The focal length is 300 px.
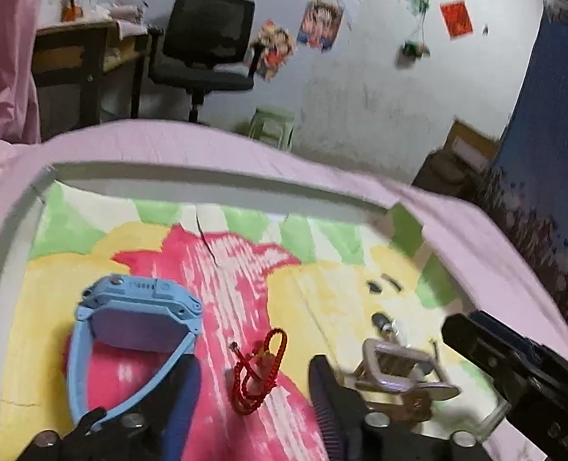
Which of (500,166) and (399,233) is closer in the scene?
(399,233)

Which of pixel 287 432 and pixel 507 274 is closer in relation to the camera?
pixel 287 432

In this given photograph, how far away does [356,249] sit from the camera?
0.288 metres

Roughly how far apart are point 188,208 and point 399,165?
2586 mm

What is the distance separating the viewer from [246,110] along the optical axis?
1918 millimetres

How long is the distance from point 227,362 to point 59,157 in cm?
30.5

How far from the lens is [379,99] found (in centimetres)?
209.6

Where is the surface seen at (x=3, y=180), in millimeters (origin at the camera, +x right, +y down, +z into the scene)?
(-283, -71, 212)

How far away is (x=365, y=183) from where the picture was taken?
0.526 meters

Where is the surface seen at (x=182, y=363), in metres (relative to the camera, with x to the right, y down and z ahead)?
(-0.036, 0.047, 0.097)

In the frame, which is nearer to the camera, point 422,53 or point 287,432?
point 287,432

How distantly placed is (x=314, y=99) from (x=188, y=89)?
955mm

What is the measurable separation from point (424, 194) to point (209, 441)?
592mm

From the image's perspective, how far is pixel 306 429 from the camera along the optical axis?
0.407 feet

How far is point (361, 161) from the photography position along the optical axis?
7.889 ft

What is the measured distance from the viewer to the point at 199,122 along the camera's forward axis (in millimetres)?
1870

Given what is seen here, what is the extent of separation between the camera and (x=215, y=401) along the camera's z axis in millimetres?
121

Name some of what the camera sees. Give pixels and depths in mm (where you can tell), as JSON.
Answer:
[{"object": "red cord bracelet", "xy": [257, 376]}, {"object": "cartoon-printed tray", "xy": [20, 249], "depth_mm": 126}]
